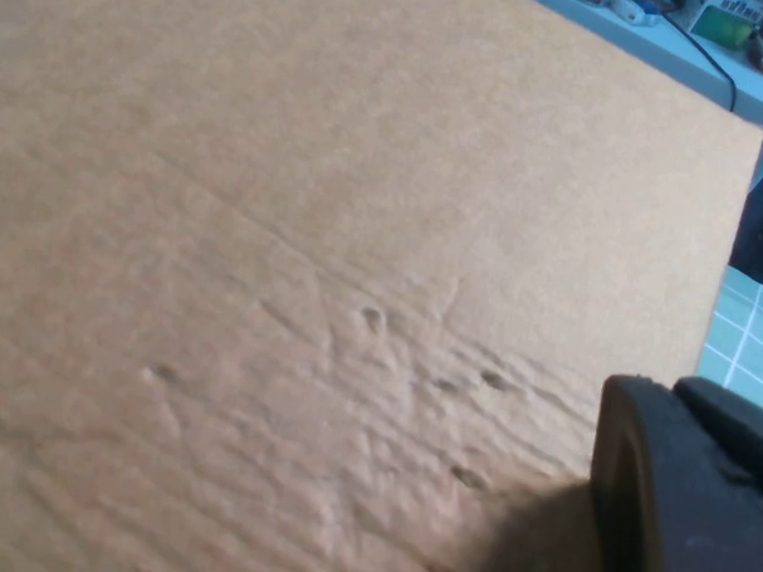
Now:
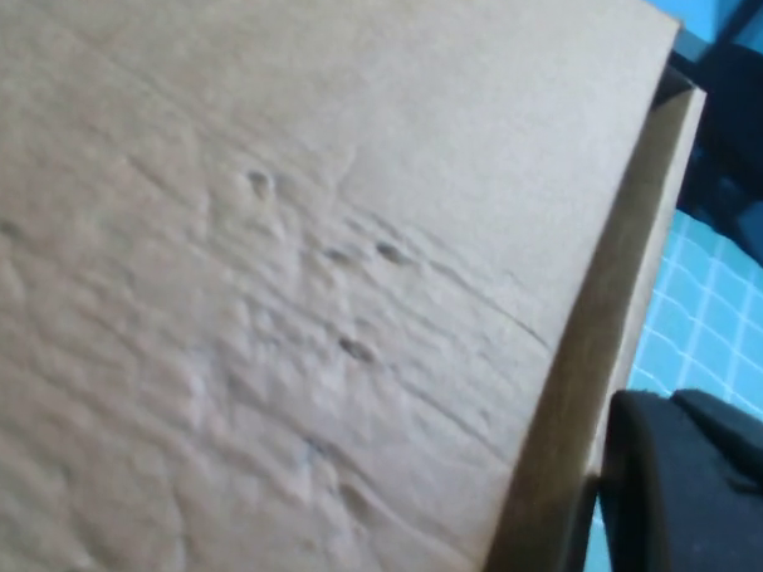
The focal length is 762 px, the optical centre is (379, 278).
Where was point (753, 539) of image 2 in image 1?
on the gripper
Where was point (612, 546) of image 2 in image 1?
on the gripper
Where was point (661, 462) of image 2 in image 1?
on the gripper
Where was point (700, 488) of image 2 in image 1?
on the gripper
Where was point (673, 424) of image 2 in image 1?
on the gripper
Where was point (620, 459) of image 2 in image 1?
on the gripper
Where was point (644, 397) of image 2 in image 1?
on the gripper
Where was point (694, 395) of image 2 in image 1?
on the gripper
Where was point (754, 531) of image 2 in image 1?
on the gripper
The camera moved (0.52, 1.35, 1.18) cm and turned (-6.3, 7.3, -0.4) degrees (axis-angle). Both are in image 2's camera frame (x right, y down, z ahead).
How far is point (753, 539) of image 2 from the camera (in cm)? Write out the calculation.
Match in image 1: it moves with the camera, so can't triangulate
Depth ~ 7.5 cm
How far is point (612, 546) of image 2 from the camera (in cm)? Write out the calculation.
Match in image 1: it moves with the camera, so can't triangulate
Depth ~ 10.4 cm
